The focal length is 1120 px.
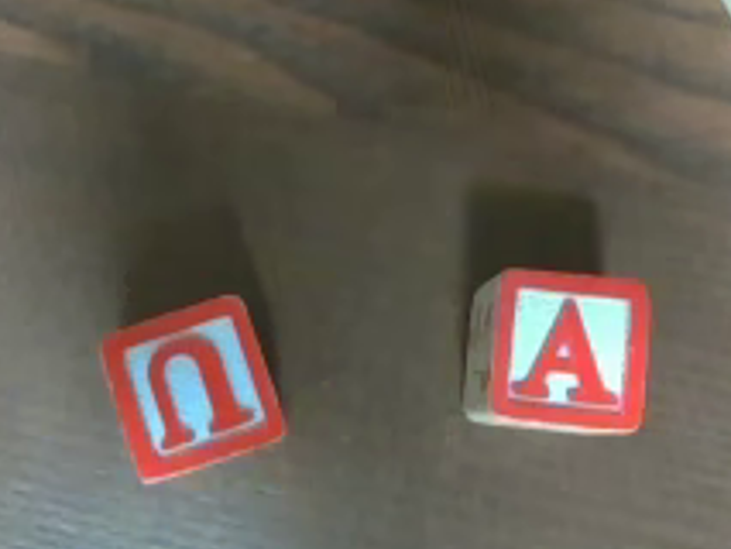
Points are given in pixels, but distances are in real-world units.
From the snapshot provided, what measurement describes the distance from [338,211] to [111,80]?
6.0cm

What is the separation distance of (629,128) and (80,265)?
129 millimetres

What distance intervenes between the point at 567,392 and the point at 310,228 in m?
0.069

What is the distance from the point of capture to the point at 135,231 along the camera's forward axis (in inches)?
9.80

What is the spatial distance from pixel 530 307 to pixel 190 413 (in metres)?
0.070

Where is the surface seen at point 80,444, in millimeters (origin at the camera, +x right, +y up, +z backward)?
(-63, -38, -241)

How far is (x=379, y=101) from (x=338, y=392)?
6.8 centimetres

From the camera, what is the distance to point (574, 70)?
10.43 inches

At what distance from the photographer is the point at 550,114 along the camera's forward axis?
0.263 meters

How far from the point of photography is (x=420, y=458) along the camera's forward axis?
24.8 centimetres

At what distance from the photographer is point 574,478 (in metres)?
0.251

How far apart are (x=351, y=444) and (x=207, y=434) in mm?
43

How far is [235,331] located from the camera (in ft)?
0.711

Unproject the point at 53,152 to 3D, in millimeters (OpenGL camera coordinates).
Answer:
(-72, 28, -250)

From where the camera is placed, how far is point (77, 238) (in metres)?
0.247

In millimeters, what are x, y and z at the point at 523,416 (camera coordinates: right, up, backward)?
(30, -28, -221)

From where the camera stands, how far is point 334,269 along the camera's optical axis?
25.2 centimetres

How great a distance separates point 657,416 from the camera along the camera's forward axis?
255mm
